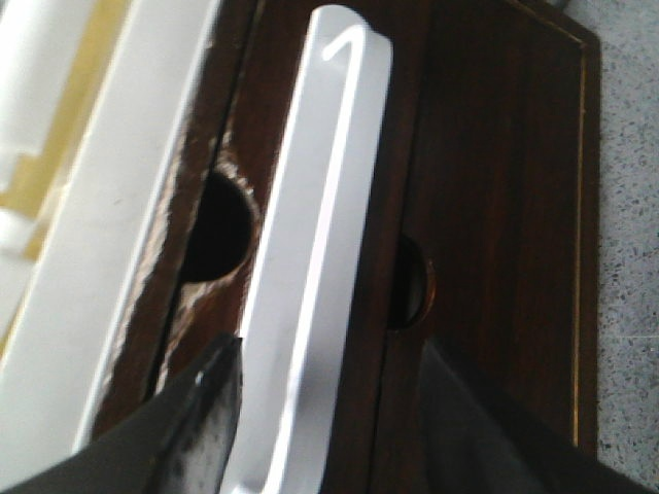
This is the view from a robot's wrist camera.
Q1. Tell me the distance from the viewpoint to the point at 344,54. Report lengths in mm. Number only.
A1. 198

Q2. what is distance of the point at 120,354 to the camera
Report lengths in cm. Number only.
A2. 15.5

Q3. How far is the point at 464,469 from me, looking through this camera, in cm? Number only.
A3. 8.4

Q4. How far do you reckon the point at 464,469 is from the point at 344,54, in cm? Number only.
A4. 15.7

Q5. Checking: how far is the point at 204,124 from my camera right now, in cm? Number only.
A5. 18.2

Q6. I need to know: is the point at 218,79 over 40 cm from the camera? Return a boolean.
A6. False

